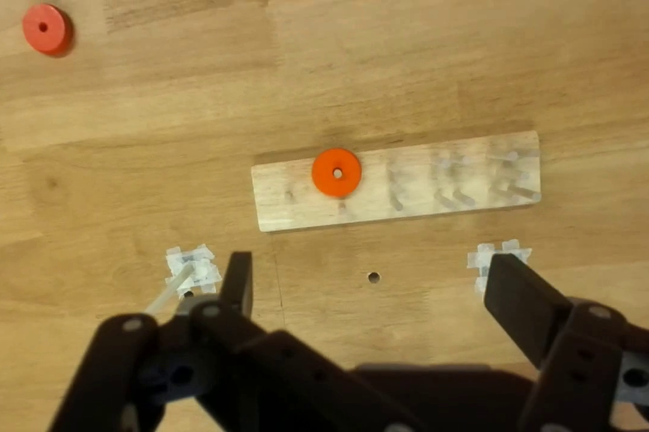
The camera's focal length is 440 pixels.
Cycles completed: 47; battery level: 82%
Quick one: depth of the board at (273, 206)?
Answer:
35.2 cm.
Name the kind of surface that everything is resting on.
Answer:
Everything is resting on a light brown wooden tabletop.
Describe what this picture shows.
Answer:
Dark gripper fingers reach over a wooden surface that holds a pale board with pegs, an orange disc on the board, a red disc at the top left, and patches of white tape.
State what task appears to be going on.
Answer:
The gripper seems to be placing round discs with holes onto a board with pegs.
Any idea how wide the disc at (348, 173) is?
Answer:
3.8 cm.
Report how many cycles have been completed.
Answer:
47 cycles
